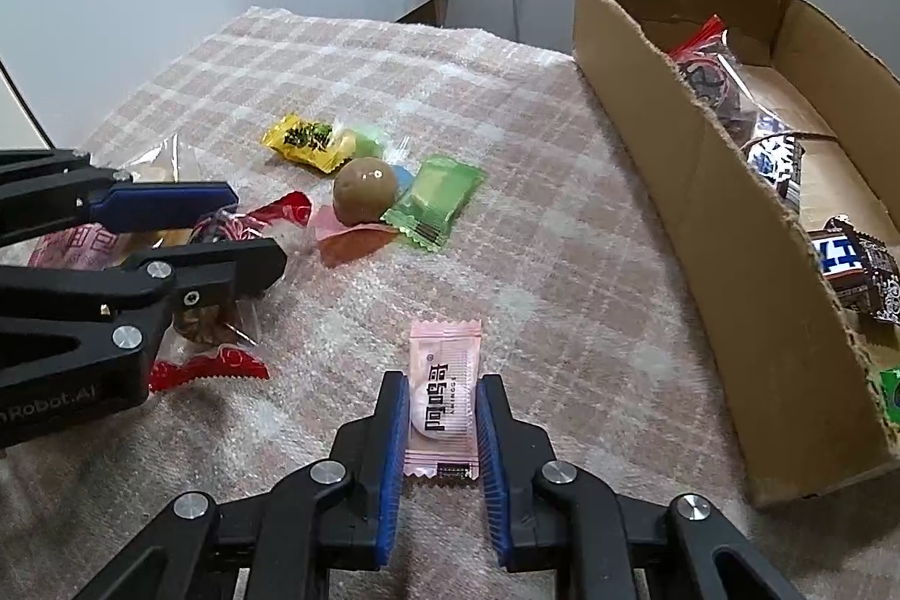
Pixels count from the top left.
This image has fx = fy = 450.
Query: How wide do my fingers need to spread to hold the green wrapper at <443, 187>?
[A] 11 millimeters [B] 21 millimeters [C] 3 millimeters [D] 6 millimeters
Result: [B] 21 millimeters
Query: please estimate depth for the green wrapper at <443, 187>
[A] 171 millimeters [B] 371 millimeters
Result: [A] 171 millimeters
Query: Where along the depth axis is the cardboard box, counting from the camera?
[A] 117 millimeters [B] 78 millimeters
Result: [B] 78 millimeters
